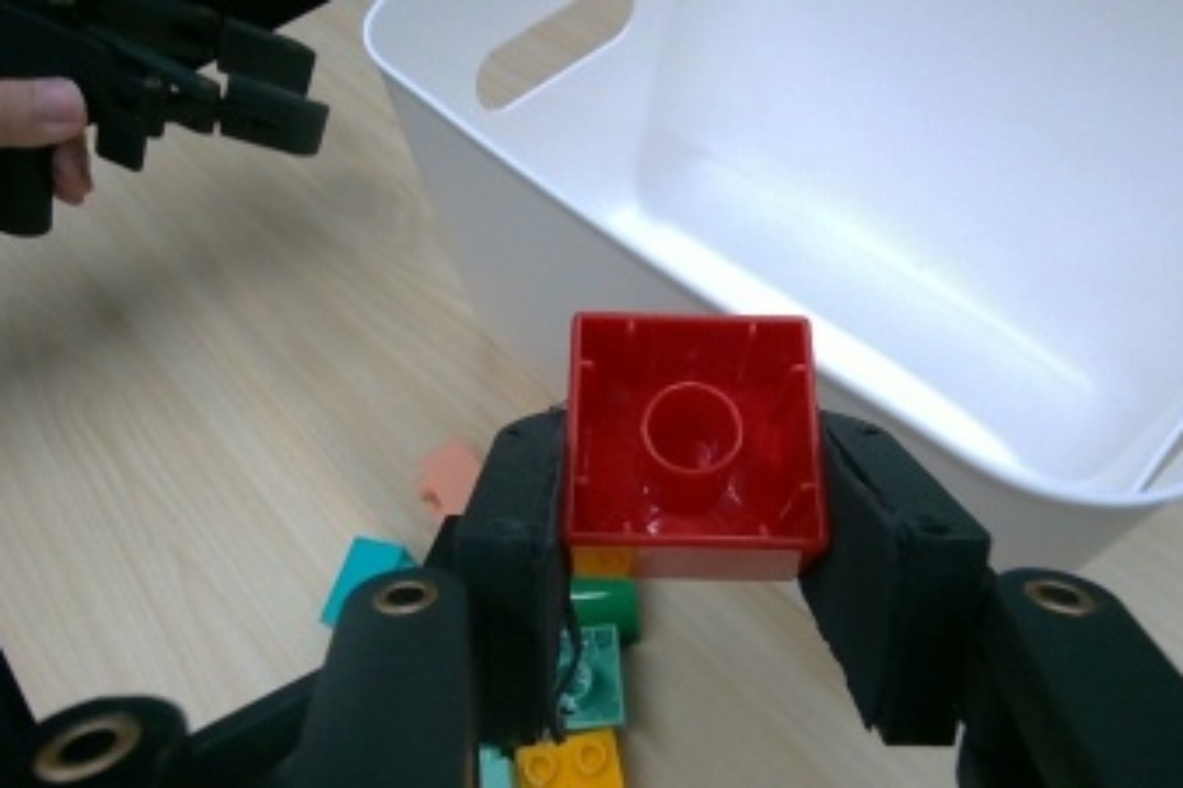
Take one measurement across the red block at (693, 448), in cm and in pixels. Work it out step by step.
True size ≈ 3.1 cm
Edge pixels: (568, 448), (817, 448)
Size in pixels = 817 − 568 = 249 px
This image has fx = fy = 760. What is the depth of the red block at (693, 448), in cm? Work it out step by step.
Depth = focal length × true size ÷ size in pixels = 760 × 3.1 ÷ 249 = 9.5 cm
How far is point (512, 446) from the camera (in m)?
0.09
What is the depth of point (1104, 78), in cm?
24.7
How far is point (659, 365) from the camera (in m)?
0.11
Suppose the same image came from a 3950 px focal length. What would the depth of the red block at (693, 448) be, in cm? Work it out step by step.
Depth = focal length × true size ÷ size in pixels = 3950 × 3.1 ÷ 249 = 49.2 cm
